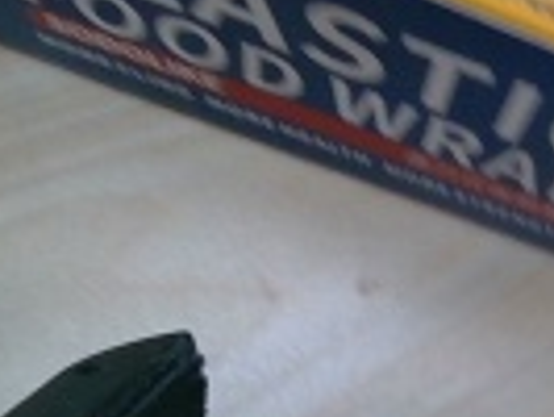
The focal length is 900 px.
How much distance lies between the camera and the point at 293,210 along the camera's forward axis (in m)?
0.144

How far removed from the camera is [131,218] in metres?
0.143

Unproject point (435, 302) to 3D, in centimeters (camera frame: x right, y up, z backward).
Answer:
(2.4, -1.4, -13.9)

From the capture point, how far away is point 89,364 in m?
0.088

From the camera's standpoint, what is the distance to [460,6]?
103 mm

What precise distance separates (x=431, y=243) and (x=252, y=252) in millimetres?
27

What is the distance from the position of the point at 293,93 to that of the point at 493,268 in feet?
0.135

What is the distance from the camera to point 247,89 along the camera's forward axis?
0.136m

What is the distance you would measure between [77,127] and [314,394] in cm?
5.3

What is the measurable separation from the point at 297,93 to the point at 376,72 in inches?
0.60

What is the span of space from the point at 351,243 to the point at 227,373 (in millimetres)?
27

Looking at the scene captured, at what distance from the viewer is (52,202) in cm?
14.4

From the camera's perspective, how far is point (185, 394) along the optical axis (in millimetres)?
87

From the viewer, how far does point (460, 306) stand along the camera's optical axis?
13.8cm

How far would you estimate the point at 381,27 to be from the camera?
4.39 inches

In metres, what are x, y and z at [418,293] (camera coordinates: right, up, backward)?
(0.022, -0.013, -0.139)

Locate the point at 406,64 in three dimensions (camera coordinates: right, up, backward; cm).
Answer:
(1.7, 1.8, -11.6)
